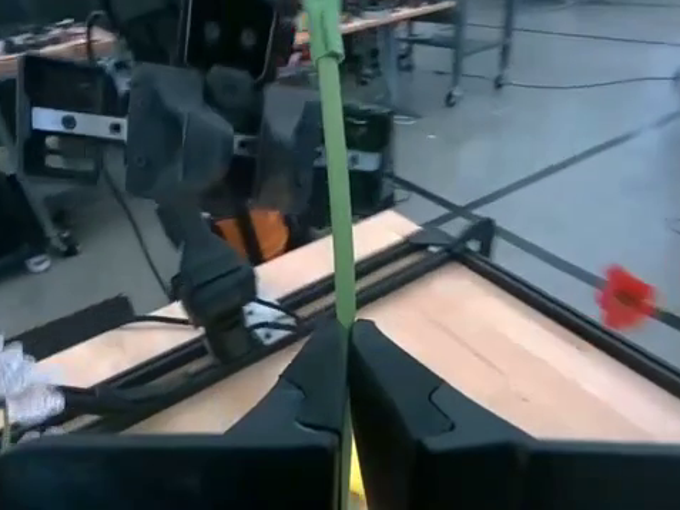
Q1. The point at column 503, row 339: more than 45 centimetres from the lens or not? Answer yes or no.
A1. Yes

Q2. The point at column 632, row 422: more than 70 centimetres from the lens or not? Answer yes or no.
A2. No

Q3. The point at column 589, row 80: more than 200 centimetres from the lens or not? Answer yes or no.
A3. Yes

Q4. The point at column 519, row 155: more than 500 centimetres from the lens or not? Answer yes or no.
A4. No

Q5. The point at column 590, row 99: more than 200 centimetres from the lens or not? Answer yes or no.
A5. Yes

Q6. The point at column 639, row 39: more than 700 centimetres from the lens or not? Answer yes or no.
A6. No

